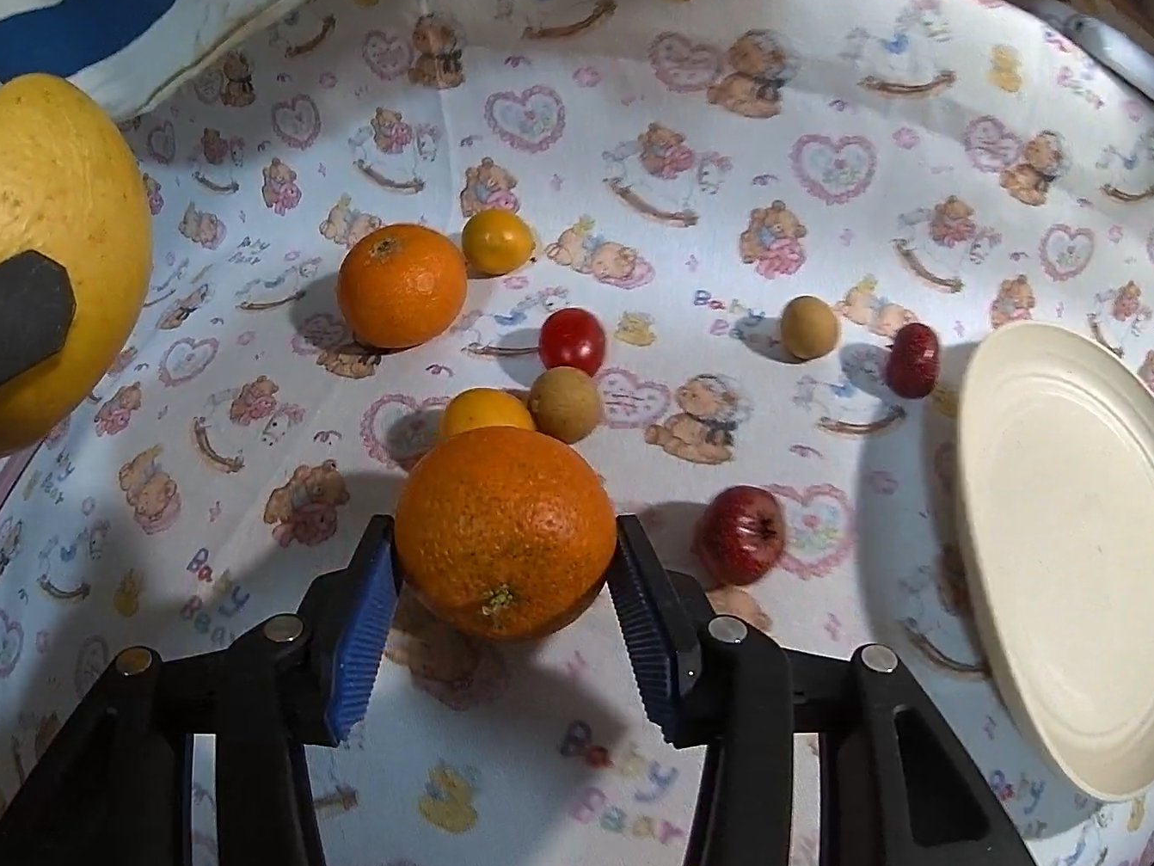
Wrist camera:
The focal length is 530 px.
A snug case is made for the small red fruit located at <741, 531> and another for the large orange located at <502, 518>. Which case should the gripper reach for to store the large orange located at <502, 518>, the smaller box or the bigger box?
Answer: The bigger box
From the camera's view, to catch the large orange located at <502, 518> before it topples sideways into the small red fruit located at <741, 531>, put the support on its right or left side?
Answer: Right
In a smallest-to-largest lineup, would putting the large orange located at <502, 518> after the small red fruit located at <741, 531> be a mistake?
Answer: No
